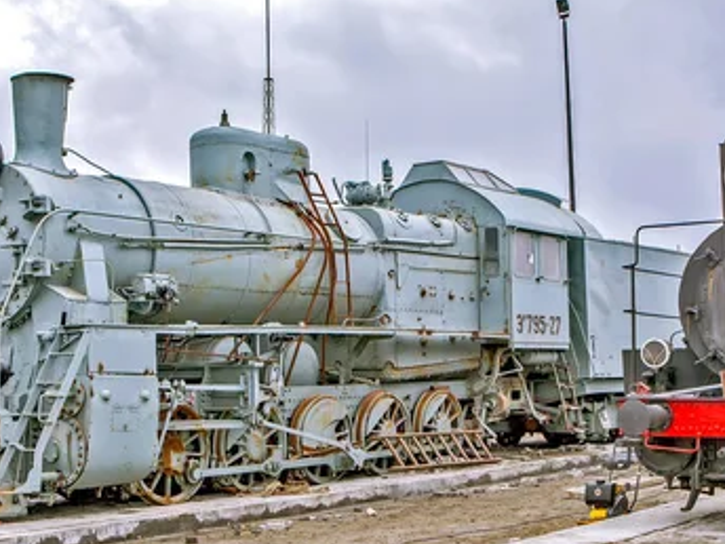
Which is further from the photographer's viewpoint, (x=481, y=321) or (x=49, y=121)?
(x=481, y=321)

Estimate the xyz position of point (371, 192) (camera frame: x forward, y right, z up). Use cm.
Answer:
(1779, 14, 113)

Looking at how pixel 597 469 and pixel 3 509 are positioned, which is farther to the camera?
pixel 597 469

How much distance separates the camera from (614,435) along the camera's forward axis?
69.1 feet

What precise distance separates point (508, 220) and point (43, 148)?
7.37 meters

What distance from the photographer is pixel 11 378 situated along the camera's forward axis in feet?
42.8

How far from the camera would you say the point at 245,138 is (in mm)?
15843

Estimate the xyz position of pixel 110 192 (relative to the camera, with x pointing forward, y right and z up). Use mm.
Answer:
(13729, -2726, 858)

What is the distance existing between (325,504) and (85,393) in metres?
2.97

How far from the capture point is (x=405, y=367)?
55.5 feet

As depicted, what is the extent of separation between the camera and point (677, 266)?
906 inches

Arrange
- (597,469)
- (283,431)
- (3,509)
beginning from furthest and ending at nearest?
(597,469) → (283,431) → (3,509)

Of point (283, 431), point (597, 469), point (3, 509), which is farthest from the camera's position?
point (597, 469)

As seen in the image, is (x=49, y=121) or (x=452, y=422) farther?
(x=452, y=422)

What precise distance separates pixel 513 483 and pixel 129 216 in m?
6.03

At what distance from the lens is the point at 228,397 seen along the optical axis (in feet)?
47.1

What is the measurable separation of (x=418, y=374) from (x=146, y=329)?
5.30 m

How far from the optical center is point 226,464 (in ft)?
46.1

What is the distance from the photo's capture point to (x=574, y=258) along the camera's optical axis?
20207 millimetres

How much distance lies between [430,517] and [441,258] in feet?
18.4

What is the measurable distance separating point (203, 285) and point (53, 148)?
2198 millimetres

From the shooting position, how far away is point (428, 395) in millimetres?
17017

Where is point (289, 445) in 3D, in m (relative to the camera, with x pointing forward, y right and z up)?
(14.94, -0.87, -2.09)
